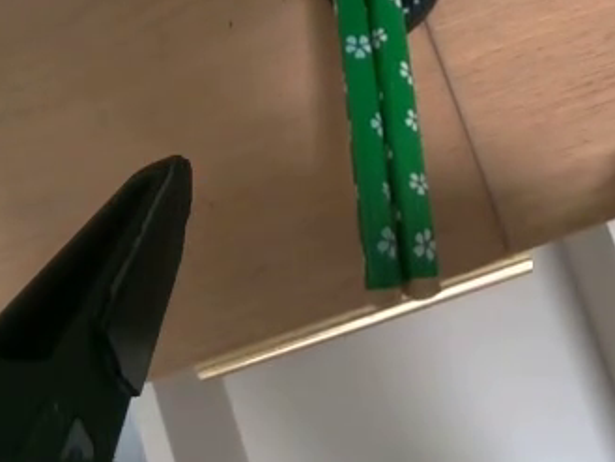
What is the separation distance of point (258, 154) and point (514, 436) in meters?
0.453

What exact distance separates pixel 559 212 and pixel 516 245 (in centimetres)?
1.2

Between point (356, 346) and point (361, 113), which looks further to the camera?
point (356, 346)

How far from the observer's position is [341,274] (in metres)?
0.135

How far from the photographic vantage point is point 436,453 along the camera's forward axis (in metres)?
0.520

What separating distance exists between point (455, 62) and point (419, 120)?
0.015 m

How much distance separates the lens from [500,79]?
0.129 meters

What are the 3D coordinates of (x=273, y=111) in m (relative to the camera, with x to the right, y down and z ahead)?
(-0.007, -0.028, 0.140)

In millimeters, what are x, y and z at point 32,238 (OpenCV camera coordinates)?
(-62, 1, 147)

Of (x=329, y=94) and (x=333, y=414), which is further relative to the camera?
(x=333, y=414)

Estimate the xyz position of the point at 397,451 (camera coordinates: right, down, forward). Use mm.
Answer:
(78, 188, 528)

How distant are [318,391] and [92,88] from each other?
437 millimetres

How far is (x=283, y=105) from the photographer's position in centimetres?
14.0

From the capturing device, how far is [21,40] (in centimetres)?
15.2

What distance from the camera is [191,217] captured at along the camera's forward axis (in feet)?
0.463

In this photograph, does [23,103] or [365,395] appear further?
[365,395]

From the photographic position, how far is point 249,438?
547 millimetres

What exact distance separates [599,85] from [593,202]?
0.085 ft

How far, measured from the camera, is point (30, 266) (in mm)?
146

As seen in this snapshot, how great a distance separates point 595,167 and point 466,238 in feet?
0.105

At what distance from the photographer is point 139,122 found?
0.477ft
